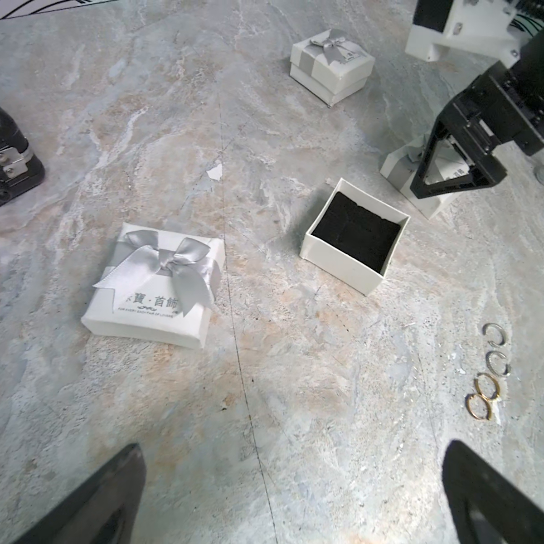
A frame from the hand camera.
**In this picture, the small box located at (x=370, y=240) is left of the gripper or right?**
Should be right.

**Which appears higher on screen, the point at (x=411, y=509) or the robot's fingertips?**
The robot's fingertips are higher in the picture.

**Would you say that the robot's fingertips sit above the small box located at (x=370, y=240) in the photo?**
No.

